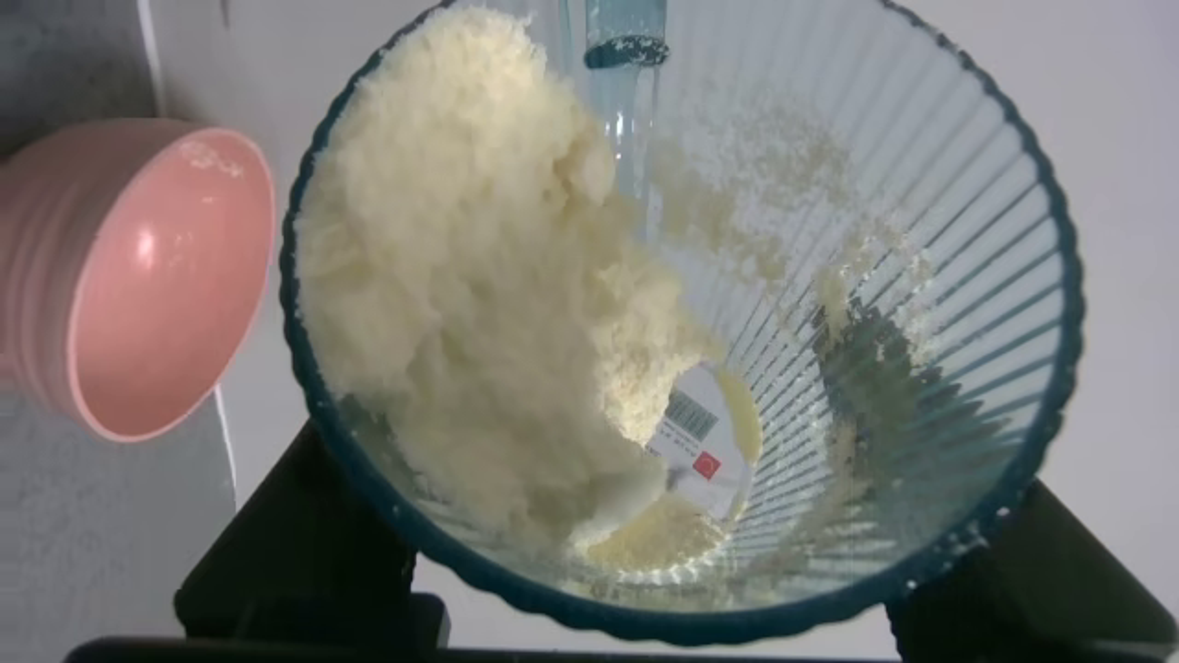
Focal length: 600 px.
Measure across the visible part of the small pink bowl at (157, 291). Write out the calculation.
True size ≈ 13.9 cm
Edges: (137, 120), (137, 441)
Apparent size = 441 − 120 = 321 px
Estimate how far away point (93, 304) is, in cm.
28.3
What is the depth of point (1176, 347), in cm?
34.9
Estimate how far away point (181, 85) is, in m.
0.309
